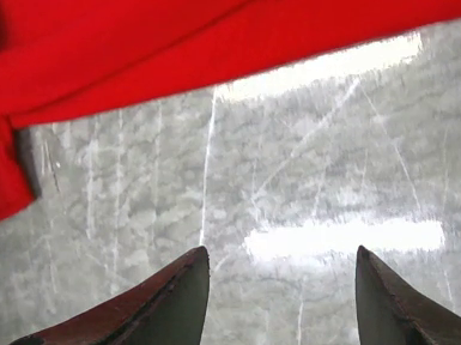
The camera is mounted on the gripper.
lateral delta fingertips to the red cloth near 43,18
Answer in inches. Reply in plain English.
To be in line with the red cloth near 43,18, the fingertips should slide 6.6 inches left.
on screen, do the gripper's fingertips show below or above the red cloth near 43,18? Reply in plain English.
The gripper's fingertips appear below the red cloth near 43,18 in the image.
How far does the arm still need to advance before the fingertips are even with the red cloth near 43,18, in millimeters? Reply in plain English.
The fingertips would draw even with the red cloth near 43,18 after a forward move of 215 millimeters.
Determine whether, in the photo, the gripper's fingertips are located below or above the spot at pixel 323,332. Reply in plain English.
In the photo, the gripper's fingertips are above the spot at pixel 323,332.
